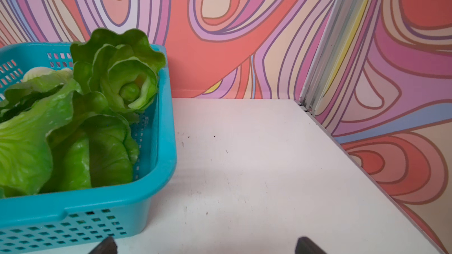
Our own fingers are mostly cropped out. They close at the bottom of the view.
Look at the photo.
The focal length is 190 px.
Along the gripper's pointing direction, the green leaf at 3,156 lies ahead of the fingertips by six centimetres.
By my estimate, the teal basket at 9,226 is ten centimetres from the camera.
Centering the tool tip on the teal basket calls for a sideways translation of ten centimetres left.
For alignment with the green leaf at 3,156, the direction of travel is left.
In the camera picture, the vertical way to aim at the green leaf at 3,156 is up.
